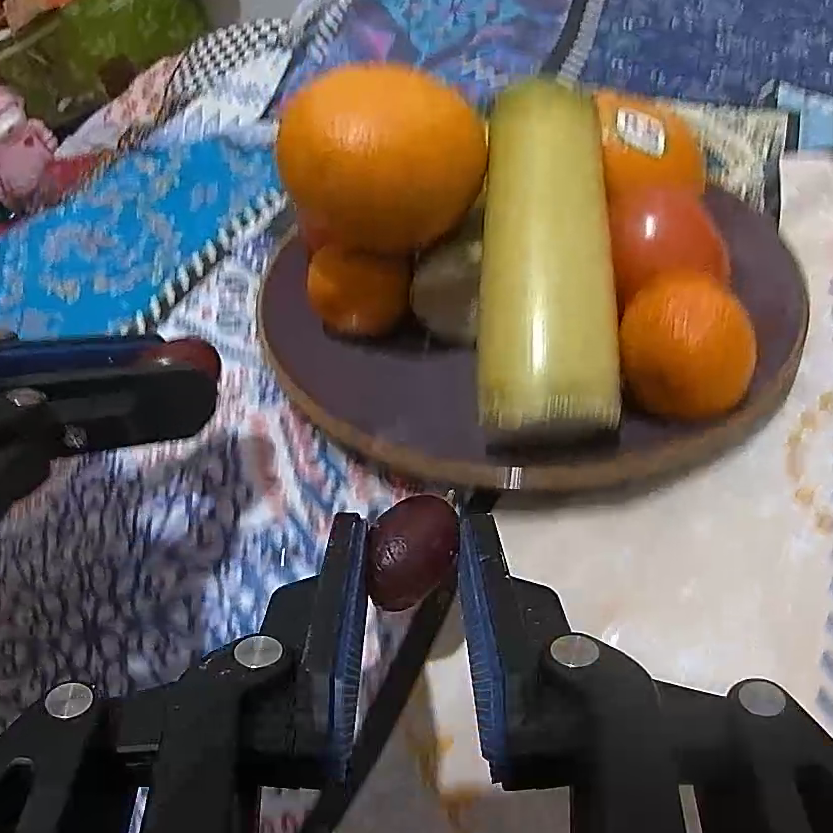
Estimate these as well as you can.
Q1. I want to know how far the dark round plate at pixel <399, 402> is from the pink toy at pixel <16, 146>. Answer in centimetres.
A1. 93.0 centimetres.

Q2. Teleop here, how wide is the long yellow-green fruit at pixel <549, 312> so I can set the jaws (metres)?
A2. 0.034 metres.

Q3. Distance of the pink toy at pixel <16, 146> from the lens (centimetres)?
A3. 77.5 centimetres.

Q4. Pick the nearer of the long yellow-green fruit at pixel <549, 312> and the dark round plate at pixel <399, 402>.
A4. The long yellow-green fruit.

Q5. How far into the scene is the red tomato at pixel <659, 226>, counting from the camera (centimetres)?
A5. 16.4 centimetres.

